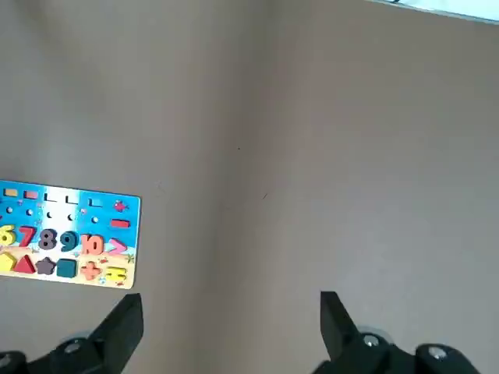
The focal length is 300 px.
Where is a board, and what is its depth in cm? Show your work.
Pixel: (70, 235)
Edges: (62, 281), (71, 189)
Size in pixels = √((71 - 62)² + (281 - 189)²) = 92 px
Real size ≈ 17.8 cm
Depth = focal length · real size / size in pixels = 300 · 17.8 / 92 = 58.0 cm
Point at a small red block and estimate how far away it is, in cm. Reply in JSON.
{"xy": [25, 266], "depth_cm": 56.4}
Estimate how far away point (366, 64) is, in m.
0.552
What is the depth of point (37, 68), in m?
0.541
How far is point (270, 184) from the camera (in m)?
0.566
